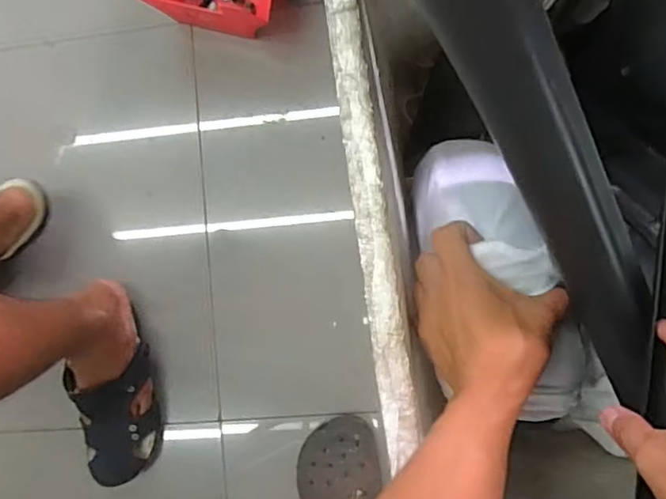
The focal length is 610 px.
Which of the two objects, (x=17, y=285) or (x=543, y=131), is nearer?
(x=543, y=131)

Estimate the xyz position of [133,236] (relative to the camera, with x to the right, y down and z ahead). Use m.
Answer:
(-0.297, -0.018, 0.922)

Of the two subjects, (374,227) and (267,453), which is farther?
(267,453)

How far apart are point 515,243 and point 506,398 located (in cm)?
13.2

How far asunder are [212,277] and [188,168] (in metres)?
0.166

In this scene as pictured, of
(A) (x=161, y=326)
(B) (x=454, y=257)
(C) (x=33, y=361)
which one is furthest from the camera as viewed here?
(A) (x=161, y=326)

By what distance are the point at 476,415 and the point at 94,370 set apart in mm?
619

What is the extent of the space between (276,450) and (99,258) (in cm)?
39.9

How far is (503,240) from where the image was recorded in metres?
0.474

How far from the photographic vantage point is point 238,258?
93.2 cm

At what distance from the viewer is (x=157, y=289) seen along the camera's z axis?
36.50 inches

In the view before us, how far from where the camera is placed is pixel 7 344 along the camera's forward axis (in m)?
0.599

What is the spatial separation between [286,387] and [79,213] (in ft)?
1.341

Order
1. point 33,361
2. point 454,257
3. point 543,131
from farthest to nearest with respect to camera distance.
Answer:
point 33,361, point 454,257, point 543,131

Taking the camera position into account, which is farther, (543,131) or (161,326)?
(161,326)

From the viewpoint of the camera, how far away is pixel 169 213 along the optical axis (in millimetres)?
924

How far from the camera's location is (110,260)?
94.0cm

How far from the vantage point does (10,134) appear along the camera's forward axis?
3.891 feet

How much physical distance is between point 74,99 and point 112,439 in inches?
20.75

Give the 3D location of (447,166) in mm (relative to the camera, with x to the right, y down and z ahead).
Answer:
(112, -80, 583)

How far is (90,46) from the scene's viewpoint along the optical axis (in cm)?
95.6

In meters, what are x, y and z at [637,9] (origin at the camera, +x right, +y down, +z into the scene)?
(0.276, -0.217, 0.537)

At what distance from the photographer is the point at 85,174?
2.996ft
